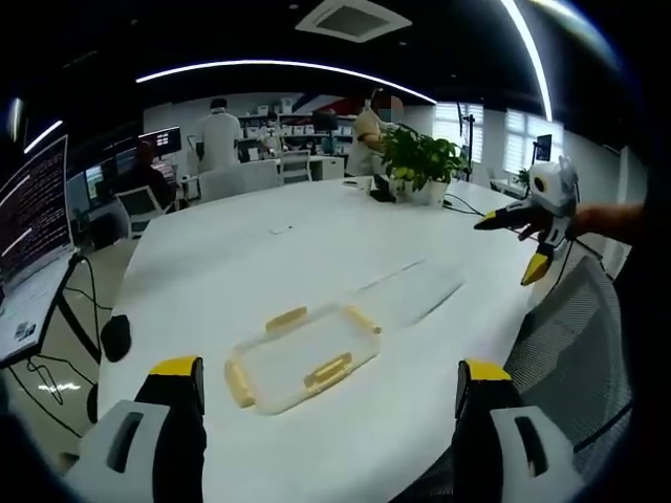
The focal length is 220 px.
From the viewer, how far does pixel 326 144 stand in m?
4.434

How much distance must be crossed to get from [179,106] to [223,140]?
3972 millimetres

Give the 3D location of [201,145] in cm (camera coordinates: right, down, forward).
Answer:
(-150.8, -132.0, 199.5)

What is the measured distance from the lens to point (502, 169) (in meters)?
3.620

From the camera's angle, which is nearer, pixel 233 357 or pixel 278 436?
pixel 278 436

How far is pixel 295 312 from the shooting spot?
28.0 cm

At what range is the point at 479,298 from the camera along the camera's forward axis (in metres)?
0.339

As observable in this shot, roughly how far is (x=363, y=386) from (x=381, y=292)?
17.6 centimetres

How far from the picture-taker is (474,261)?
45.4 cm

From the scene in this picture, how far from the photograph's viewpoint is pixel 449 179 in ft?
2.576

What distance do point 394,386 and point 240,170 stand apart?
1.182m

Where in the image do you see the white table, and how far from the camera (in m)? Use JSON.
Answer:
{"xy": [252, 262], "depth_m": 0.451}

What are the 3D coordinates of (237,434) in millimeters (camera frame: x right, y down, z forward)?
(-96, 178, 157)

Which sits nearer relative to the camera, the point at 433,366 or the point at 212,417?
the point at 212,417

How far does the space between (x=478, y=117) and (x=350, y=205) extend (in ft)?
19.046

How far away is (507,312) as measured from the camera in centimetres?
29.6

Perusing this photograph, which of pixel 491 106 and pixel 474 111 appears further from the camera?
pixel 474 111

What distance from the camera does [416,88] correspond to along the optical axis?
4.486 metres
